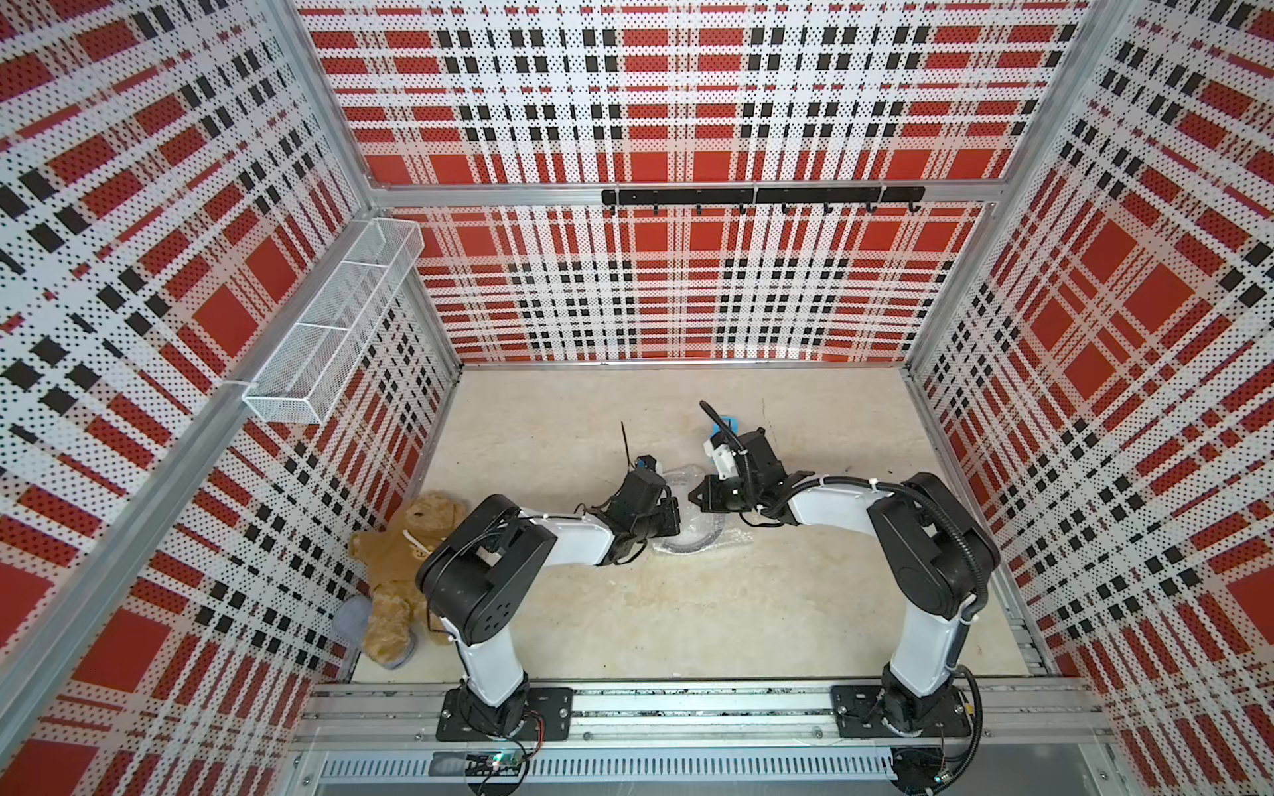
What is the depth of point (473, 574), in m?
0.489
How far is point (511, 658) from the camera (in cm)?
61.8
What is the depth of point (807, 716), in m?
0.761
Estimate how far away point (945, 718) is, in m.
0.742
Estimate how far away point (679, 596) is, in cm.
87.1
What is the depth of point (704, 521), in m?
0.932
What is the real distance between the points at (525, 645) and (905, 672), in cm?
58.9
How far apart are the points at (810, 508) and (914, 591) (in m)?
0.172
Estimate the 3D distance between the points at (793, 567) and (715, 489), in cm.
22.0
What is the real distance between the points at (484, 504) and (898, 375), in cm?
105.9
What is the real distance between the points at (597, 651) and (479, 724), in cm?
20.0
